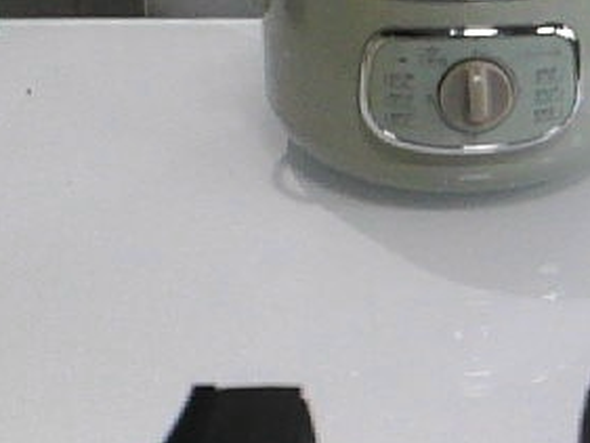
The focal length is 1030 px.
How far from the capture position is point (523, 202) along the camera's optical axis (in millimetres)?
605

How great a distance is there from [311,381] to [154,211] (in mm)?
184

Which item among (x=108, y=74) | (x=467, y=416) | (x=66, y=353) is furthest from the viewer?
(x=108, y=74)

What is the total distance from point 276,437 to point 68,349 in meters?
0.44

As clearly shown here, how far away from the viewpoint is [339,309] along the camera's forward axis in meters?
0.54

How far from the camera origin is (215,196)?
2.092ft

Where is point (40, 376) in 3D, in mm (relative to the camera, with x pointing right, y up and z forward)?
(-118, -73, 513)

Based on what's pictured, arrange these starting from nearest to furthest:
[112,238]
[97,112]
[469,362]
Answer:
[469,362], [112,238], [97,112]

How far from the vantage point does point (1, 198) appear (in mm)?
652

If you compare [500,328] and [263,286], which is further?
[263,286]

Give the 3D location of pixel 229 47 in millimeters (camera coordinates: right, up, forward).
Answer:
(-51, 137, 818)

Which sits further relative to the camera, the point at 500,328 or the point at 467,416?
the point at 500,328

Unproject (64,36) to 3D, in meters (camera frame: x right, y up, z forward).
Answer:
(-0.182, 0.148, 0.851)

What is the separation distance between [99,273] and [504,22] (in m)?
0.26

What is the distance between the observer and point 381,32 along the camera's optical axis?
1.775ft

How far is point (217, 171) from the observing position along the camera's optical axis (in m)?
0.66

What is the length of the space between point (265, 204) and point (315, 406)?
179 mm

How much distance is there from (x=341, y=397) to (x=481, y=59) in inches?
7.42

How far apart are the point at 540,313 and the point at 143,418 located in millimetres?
198

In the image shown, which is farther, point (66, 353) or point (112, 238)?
point (112, 238)

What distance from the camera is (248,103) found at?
0.73m

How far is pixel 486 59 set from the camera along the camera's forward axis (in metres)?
0.53

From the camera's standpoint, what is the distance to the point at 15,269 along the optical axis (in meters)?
0.59
